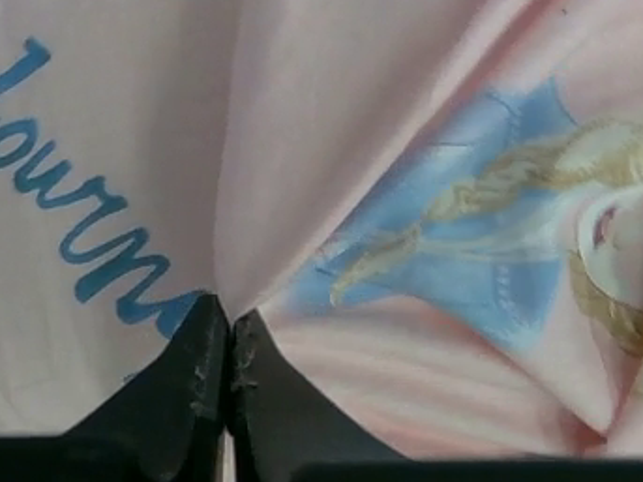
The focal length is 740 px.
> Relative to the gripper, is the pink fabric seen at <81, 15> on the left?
yes
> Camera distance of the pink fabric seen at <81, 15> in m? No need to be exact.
0.27m, roughly.
